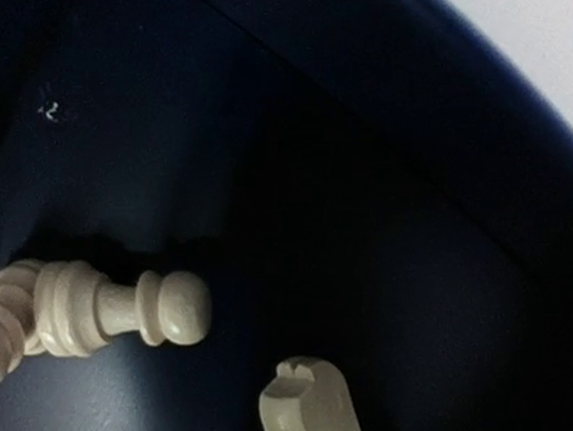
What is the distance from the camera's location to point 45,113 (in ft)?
0.259

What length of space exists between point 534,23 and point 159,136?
0.074m

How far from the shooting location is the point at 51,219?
0.081m

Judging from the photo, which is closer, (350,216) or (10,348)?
(10,348)

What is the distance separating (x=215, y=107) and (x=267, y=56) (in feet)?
0.040

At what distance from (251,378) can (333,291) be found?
22 millimetres

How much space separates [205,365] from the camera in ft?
0.285

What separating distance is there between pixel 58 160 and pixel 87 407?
47mm

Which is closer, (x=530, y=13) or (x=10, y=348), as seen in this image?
(x=10, y=348)

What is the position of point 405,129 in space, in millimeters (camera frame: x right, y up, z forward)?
(20, 15, 84)

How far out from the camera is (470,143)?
0.279 ft

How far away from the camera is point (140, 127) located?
0.081m

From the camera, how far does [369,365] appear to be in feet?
0.293

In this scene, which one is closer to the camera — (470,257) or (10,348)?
(10,348)

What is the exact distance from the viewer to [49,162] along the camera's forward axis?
80 millimetres

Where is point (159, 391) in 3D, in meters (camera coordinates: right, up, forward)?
(-0.024, -0.032, 0.087)

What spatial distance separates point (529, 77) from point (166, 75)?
0.220 ft

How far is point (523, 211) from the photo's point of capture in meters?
0.087

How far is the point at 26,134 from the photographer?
0.079 m

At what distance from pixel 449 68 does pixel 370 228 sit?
0.032 meters

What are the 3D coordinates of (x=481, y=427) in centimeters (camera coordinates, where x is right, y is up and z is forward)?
(4.1, -4.5, 9.3)
